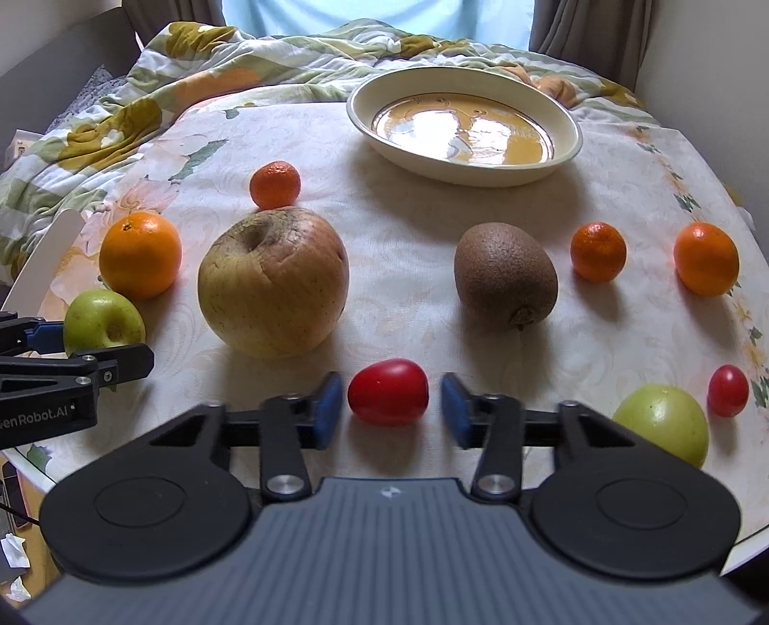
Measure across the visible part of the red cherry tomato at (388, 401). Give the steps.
Physical span ≈ 2.8 cm
Edges: (388, 360), (388, 426)
Span in the image = 426 − 360 = 66 px
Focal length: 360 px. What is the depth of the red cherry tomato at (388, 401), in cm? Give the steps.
Depth = focal length × physical span ÷ span in the image = 360 × 2.8 ÷ 66 = 15.3 cm
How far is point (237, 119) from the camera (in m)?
0.326
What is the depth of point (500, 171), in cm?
20.9
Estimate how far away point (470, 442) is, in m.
0.092
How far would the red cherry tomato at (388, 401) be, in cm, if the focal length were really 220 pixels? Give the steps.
Depth = focal length × physical span ÷ span in the image = 220 × 2.8 ÷ 66 = 9.3 cm
